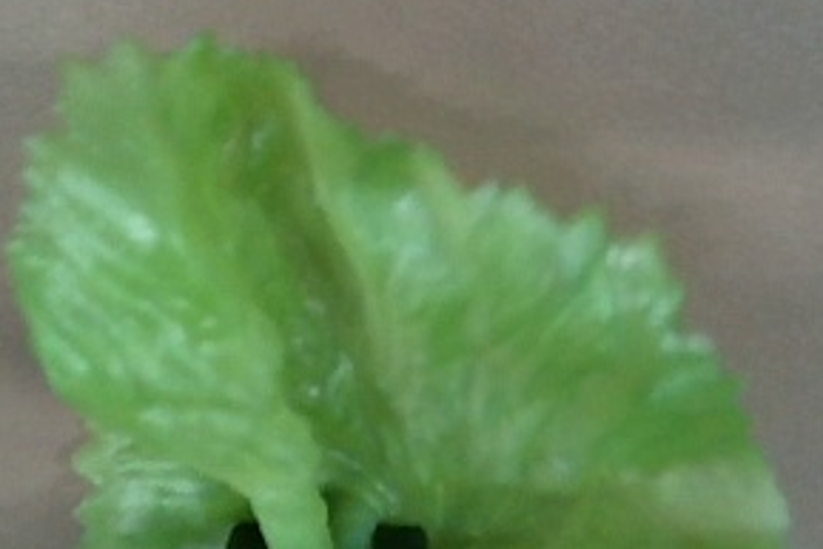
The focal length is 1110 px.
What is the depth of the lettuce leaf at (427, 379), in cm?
14.8
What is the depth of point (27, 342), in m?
0.153
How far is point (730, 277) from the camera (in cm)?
15.5
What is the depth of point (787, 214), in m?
0.153
